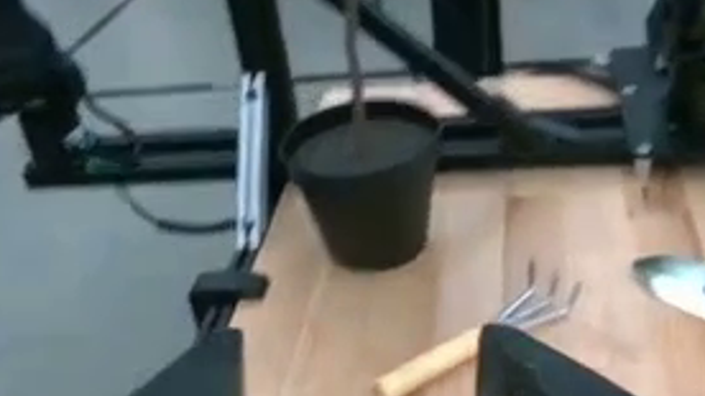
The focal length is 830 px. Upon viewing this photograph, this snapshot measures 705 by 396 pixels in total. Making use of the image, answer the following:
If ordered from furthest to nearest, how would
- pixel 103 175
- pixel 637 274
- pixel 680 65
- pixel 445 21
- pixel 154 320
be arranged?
1. pixel 154 320
2. pixel 445 21
3. pixel 103 175
4. pixel 680 65
5. pixel 637 274

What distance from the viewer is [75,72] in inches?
31.50

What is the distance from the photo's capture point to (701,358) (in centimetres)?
52.2

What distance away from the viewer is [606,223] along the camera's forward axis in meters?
0.65

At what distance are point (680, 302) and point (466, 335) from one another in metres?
0.15

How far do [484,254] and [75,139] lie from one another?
0.44 metres

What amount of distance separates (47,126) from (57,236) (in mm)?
1675

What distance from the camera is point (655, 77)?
78.5 cm

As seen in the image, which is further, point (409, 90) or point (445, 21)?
point (445, 21)

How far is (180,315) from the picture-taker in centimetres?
196.0

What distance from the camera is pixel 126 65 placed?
347.2cm

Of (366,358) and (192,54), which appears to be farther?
(192,54)

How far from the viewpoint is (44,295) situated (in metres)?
2.12

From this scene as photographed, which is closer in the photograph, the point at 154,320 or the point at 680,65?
the point at 680,65

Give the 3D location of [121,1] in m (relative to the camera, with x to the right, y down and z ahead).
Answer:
(-1.205, -1.019, 4.235)

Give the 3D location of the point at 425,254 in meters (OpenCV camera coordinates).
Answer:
(0.055, 0.044, 0.651)

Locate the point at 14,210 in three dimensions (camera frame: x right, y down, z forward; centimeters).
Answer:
(-107.4, 4.1, 254.2)

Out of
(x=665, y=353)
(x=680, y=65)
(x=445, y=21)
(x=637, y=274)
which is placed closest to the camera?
(x=665, y=353)

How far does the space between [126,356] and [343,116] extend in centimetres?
137.1

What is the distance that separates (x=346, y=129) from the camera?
2.134 feet

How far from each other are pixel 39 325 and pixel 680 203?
173.1 centimetres

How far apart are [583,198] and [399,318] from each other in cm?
19.9

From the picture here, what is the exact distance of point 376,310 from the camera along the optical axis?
23.71 inches
